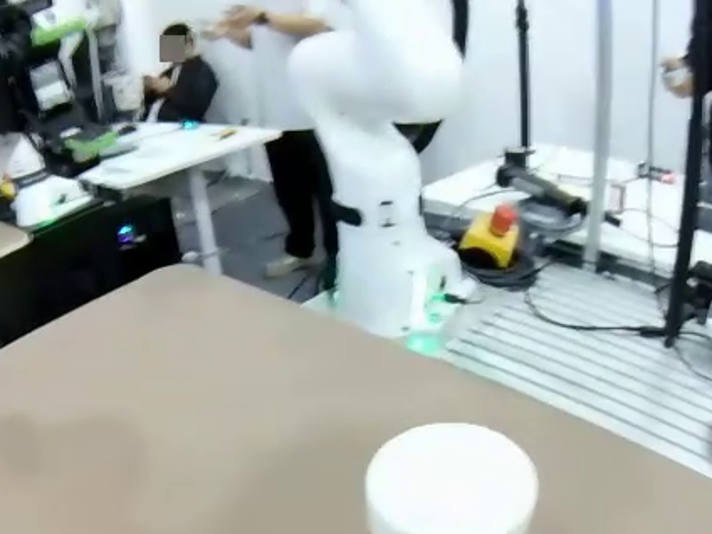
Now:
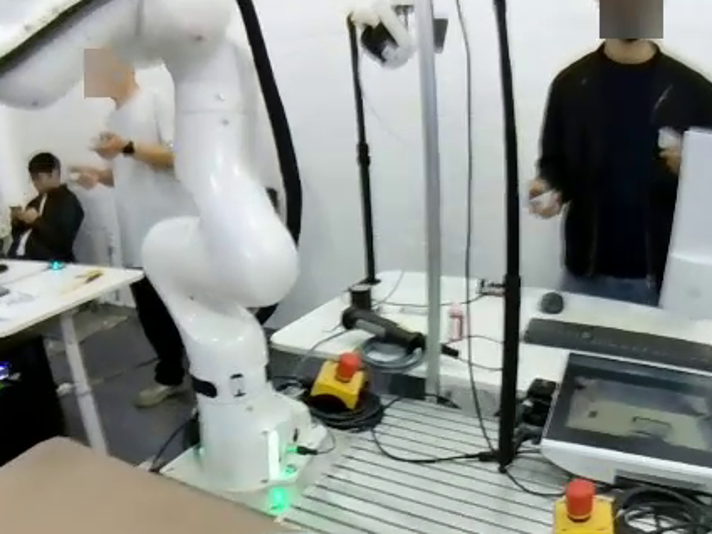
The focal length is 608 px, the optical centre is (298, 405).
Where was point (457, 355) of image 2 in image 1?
[619, 224]
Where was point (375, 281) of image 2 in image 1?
[530, 149]
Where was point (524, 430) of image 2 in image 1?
[688, 310]
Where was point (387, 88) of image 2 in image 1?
out of view
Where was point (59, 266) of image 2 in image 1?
[191, 126]
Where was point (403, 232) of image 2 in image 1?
[552, 117]
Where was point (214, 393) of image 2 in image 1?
[358, 222]
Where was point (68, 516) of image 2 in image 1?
[184, 338]
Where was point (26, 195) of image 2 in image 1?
[158, 66]
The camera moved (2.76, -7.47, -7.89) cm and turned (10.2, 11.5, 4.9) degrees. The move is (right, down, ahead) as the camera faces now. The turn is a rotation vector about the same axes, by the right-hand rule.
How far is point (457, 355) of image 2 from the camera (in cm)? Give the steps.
Same point in image 1: (619, 224)
Lens distortion: too large to triangulate
Estimated depth ≈ 109.7 cm
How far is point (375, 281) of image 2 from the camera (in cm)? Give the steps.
Same point in image 1: (530, 149)
Lens distortion: too large to triangulate
Estimated depth ≈ 158.7 cm
